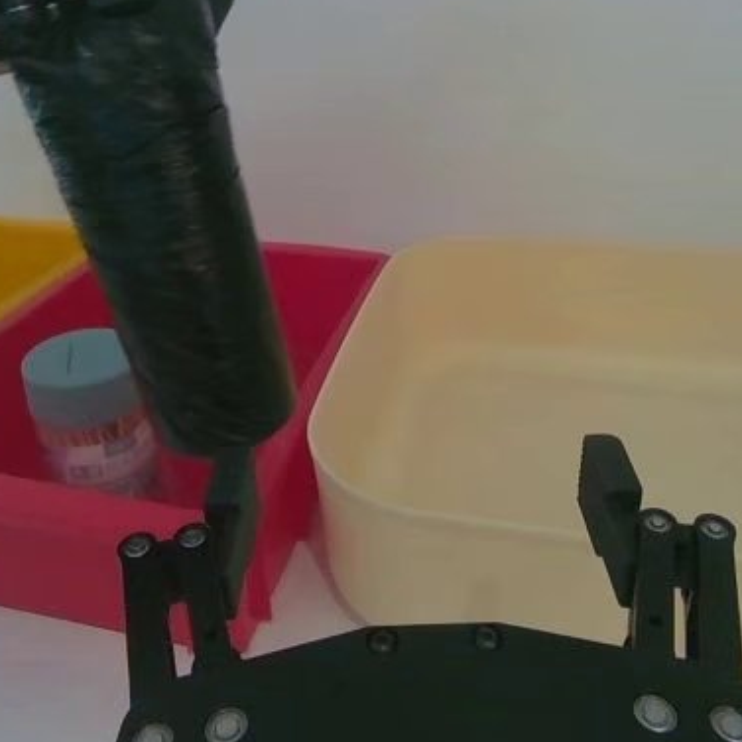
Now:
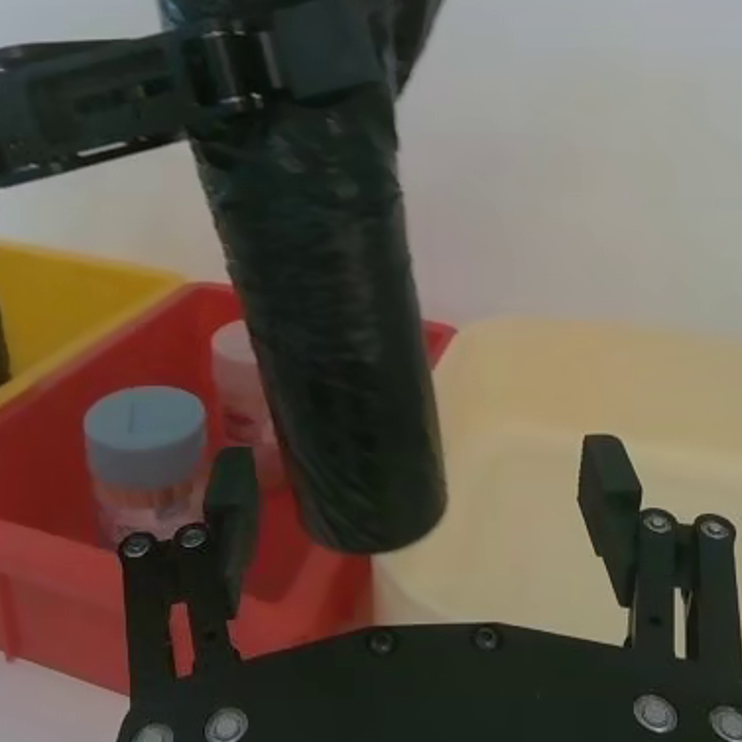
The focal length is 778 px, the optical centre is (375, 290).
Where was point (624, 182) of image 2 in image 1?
[543, 99]
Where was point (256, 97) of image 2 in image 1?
moved
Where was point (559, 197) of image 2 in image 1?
[482, 120]
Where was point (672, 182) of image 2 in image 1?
[588, 95]
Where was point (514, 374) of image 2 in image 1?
[451, 296]
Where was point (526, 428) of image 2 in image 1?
[466, 347]
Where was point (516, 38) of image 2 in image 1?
out of view
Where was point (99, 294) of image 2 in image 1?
[32, 253]
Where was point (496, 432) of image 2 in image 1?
[438, 353]
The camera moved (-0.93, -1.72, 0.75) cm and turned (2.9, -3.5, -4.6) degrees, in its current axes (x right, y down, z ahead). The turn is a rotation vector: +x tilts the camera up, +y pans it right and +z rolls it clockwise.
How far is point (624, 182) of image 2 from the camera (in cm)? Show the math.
In image 1: (543, 99)
Lens distortion: small
Without the rotation = (543, 99) rotated by (-2.9, 3.5, 4.6) degrees = (605, 154)
Parallax in y = 154 - 182 = -28 px
Pixels from centre = 154 - 290 = -136 px
Depth = (focal length * move down - pixels from centre * move ahead) / parallax = (778 * (-1.72) - (-136) * 0.75) / (-28) = (-1338.16 - (-102)) / (-28) = -1236.16 / (-28) = 44.1 cm
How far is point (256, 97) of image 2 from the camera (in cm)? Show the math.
In image 1: it moved, so can't triangulate
Estimated depth ~ 14.8 cm
